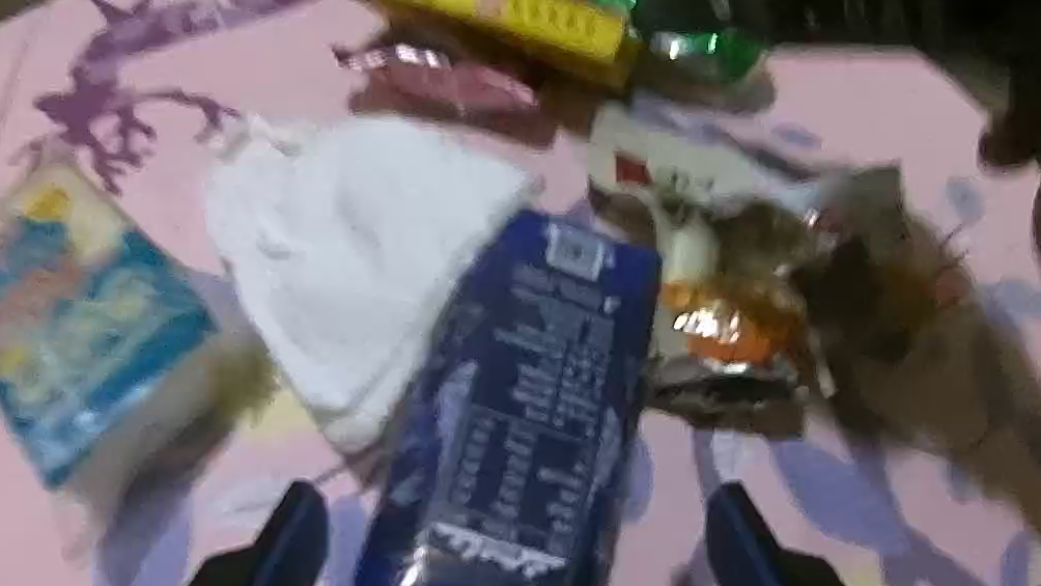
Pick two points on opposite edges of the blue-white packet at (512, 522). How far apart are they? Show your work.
Actual size ≈ 4.3 cm
Edge pixels: (383, 493), (612, 545)
Size in pixels = √((612 − 383)² + (545 − 493)²) = 235 px
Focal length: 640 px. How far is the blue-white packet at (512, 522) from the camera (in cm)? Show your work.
Distance from the camera = focal length × actual size ÷ size in pixels = 640 × 4.3 ÷ 235 = 11.7 cm
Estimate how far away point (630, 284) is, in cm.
14.4
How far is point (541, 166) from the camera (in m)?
0.23
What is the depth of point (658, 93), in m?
0.27
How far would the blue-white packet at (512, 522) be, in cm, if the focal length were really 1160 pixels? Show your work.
Distance from the camera = focal length × actual size ÷ size in pixels = 1160 × 4.3 ÷ 235 = 21.2 cm
